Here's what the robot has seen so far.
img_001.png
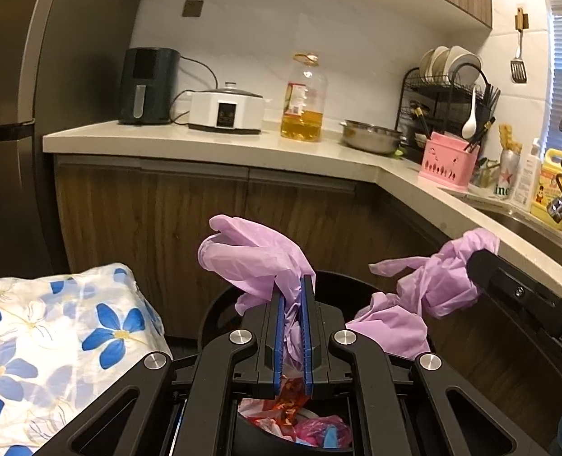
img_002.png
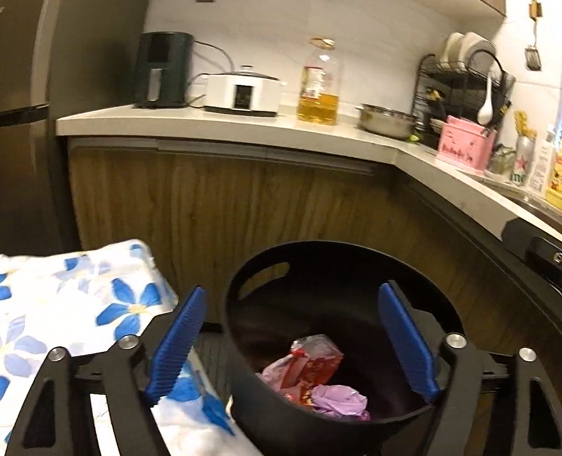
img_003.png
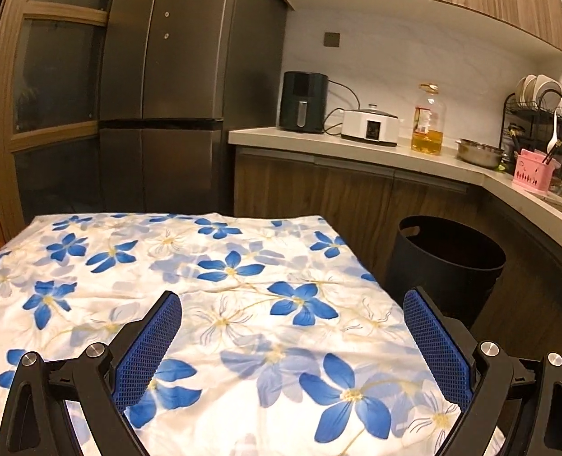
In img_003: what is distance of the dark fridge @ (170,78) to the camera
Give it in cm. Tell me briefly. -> Somewhere near 87.6 cm.
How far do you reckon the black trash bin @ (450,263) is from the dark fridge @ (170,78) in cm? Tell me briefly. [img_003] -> Straight line: 105.6 cm.
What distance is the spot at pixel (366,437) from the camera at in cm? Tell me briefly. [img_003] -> About 19.2 cm from the camera.
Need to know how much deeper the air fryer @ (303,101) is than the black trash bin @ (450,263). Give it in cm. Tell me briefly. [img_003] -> The air fryer @ (303,101) is farther by 81.8 cm.
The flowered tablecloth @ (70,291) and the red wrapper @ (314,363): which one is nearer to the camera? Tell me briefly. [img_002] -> Going with the flowered tablecloth.
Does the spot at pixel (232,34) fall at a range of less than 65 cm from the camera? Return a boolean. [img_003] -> false
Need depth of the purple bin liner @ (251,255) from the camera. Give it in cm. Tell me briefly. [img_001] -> Around 12.2 cm.
